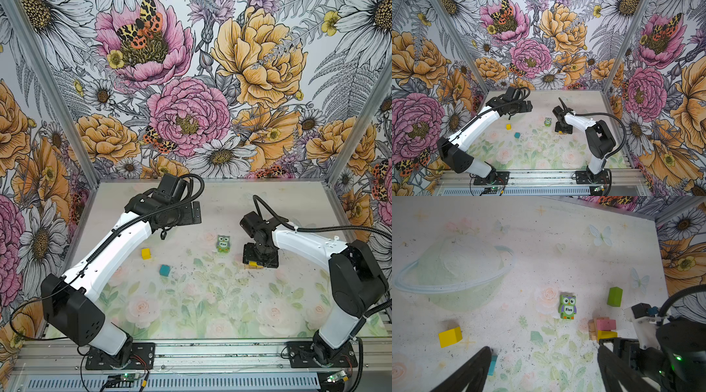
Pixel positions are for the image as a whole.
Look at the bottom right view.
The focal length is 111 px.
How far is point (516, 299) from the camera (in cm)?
31.9
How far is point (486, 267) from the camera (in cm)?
30.8
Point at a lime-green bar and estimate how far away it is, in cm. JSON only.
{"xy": [614, 296], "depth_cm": 38.1}
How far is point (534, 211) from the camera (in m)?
0.371
